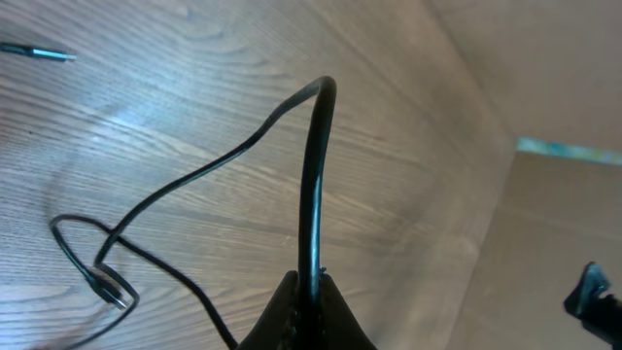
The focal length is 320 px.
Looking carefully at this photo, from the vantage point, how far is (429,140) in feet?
2.201

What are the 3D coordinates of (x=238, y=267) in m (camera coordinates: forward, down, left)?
(0.415, 0.121, 0.097)

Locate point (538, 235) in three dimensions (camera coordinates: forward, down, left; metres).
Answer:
(1.018, 0.196, -0.738)

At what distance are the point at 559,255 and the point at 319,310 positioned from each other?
121.0 centimetres

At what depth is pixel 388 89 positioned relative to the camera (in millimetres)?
539

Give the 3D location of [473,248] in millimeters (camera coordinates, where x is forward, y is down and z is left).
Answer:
(1045, 243, -537)

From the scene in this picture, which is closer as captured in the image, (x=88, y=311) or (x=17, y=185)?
(x=17, y=185)

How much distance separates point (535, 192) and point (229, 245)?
3.541 feet

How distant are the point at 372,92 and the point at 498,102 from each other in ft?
1.748

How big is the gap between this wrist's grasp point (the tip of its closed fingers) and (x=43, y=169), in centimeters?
27.7

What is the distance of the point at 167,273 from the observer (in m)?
0.351

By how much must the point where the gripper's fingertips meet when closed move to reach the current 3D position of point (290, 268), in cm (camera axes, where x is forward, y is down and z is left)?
(38.5, 10.8, 3.3)

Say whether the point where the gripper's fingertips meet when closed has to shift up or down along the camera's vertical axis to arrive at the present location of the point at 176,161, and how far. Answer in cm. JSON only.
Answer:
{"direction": "up", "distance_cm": 4.8}

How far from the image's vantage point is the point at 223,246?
39.1cm

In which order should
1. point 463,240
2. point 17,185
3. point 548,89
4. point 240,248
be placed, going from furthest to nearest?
point 463,240
point 548,89
point 240,248
point 17,185

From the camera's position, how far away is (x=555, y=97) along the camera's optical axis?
733mm

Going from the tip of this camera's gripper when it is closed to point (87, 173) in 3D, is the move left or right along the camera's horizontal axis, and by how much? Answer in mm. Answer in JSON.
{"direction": "left", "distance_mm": 199}

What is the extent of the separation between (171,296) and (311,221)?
344 millimetres

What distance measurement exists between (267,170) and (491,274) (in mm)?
1007

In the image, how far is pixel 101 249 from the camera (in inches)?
11.84

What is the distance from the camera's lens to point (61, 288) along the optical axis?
11.27 inches

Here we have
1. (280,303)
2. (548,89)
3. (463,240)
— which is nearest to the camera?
(280,303)

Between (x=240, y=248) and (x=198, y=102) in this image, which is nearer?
(x=198, y=102)

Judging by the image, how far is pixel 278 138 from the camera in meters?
0.410

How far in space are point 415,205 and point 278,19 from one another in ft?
1.614

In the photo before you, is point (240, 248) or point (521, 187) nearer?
point (240, 248)

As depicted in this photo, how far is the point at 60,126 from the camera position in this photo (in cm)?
25.9
